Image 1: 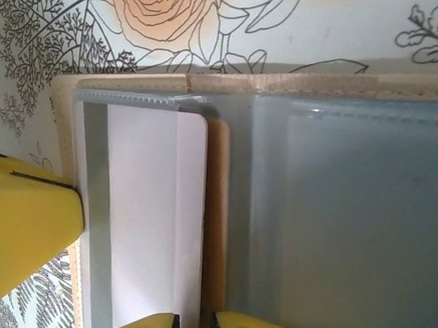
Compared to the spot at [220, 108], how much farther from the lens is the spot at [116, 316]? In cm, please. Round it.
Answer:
3 cm
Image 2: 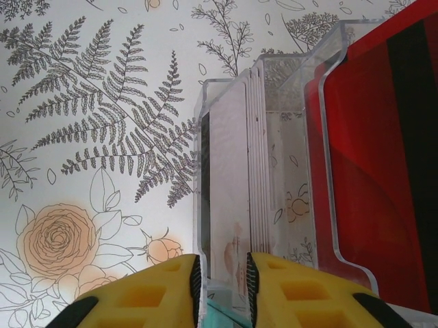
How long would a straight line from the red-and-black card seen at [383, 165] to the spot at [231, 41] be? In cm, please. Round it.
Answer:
13 cm
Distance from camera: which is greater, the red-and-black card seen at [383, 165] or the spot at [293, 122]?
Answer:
the spot at [293, 122]
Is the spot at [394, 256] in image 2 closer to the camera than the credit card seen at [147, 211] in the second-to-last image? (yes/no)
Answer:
yes
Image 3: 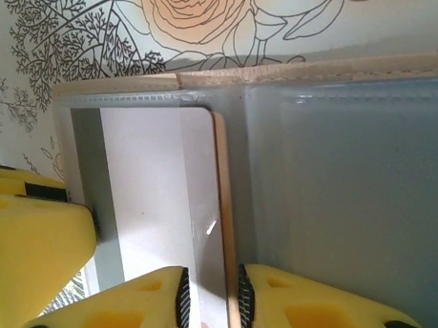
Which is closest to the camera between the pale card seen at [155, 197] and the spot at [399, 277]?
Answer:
the spot at [399, 277]
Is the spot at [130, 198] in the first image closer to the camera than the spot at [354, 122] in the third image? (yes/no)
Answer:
no
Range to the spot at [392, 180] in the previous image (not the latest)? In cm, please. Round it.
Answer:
8 cm
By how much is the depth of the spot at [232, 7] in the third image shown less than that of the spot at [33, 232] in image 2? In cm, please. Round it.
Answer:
6 cm
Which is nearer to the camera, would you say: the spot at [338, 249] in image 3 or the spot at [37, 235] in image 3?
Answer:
the spot at [338, 249] in image 3
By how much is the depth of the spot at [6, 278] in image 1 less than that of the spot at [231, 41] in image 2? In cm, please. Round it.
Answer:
8 cm
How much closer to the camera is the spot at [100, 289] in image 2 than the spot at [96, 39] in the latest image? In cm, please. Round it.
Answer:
5 cm
